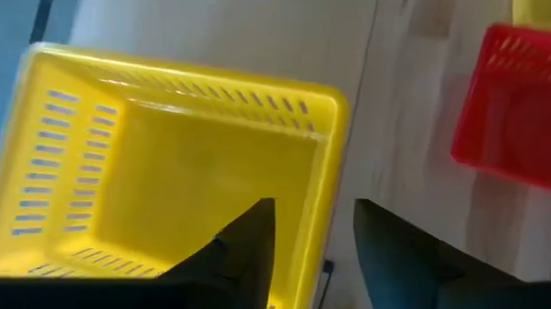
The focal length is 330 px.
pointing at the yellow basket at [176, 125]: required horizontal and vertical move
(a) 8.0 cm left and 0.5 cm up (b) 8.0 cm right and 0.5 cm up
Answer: a
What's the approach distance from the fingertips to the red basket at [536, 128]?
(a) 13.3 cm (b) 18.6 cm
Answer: b
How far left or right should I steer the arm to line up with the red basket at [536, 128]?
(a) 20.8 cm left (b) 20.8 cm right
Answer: b
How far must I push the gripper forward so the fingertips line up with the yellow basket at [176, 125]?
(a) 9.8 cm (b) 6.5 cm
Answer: a
